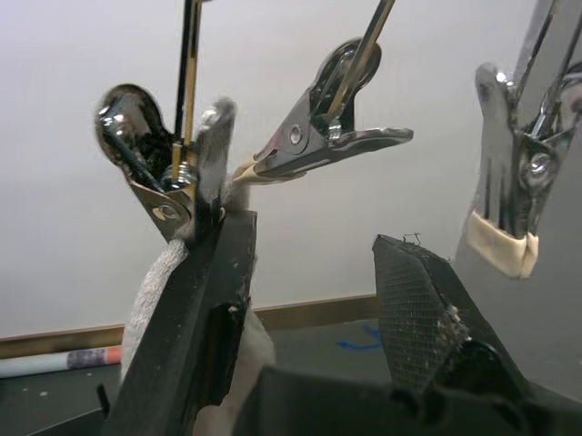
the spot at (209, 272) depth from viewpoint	7 centimetres
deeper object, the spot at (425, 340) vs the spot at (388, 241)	The spot at (388, 241)
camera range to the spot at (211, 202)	9 centimetres
